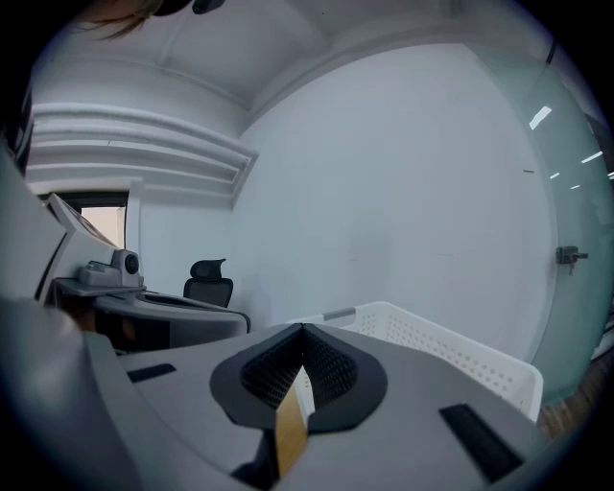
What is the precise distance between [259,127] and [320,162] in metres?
0.951

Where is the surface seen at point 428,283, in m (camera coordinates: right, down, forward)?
(0.594, 0.149, 0.569)

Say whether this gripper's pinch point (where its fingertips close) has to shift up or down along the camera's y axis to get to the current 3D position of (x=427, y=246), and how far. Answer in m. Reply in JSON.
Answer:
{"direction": "up", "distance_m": 0.079}

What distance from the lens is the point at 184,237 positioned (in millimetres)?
1111

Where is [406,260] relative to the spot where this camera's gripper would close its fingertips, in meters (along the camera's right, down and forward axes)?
(0.503, -0.014, 0.521)

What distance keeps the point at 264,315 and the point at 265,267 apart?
0.480 metres

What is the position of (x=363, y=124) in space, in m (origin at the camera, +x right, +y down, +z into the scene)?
(0.341, -0.752, 0.655)

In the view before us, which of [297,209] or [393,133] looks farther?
[297,209]

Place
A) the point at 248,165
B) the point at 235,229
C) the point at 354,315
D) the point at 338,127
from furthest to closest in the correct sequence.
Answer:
the point at 235,229, the point at 248,165, the point at 338,127, the point at 354,315

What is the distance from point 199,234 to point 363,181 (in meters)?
1.447

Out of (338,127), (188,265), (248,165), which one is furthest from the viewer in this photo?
(248,165)

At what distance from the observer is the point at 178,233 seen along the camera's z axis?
1.070m

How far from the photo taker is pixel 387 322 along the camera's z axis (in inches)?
12.44

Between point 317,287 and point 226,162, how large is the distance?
4.703 ft

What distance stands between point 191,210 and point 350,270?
4.849 feet

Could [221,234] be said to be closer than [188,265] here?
No

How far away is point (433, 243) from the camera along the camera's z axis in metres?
0.547

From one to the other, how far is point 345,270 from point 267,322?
94.7cm

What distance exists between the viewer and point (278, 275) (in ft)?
3.725

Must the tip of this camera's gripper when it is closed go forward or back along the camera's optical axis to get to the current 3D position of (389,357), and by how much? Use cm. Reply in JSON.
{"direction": "back", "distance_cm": 5.2}

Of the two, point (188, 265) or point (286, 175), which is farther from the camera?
point (188, 265)

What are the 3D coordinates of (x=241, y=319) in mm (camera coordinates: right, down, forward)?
(-49, 52, 100)

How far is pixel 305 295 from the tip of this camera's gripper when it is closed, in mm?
929

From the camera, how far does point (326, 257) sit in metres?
0.883

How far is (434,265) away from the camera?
1.806 ft

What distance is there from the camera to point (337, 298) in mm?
861

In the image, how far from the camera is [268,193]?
1.138 m
